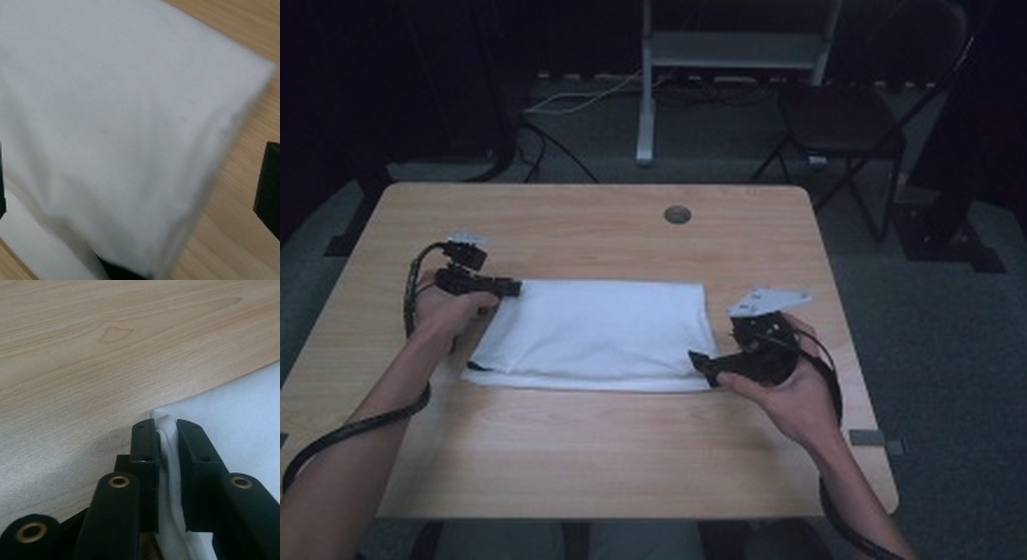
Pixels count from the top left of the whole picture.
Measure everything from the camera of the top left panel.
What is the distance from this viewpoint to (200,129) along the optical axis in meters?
0.192

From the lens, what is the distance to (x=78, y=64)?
212 millimetres

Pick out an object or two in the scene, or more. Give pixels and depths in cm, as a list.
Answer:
- cloth (69, 69): 20.9 cm

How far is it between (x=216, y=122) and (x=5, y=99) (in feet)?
0.414

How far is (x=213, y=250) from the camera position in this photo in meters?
0.160

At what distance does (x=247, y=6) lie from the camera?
268 mm

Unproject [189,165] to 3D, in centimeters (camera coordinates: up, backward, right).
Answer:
(-1.4, -18.3, 2.6)

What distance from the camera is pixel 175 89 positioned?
0.686ft

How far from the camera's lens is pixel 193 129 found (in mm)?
191

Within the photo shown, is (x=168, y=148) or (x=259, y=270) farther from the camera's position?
(x=168, y=148)

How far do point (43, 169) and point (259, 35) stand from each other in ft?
0.605

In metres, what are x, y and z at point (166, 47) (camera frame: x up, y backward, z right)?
(0.064, -0.228, 0.018)

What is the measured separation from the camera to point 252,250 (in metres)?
0.162

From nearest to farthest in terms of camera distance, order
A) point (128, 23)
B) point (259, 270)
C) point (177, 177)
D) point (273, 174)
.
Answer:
point (273, 174) < point (259, 270) < point (177, 177) < point (128, 23)

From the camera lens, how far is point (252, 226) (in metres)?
0.169

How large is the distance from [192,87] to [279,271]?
11.1 cm

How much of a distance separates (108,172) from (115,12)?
127 millimetres

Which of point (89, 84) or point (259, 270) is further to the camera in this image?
point (89, 84)
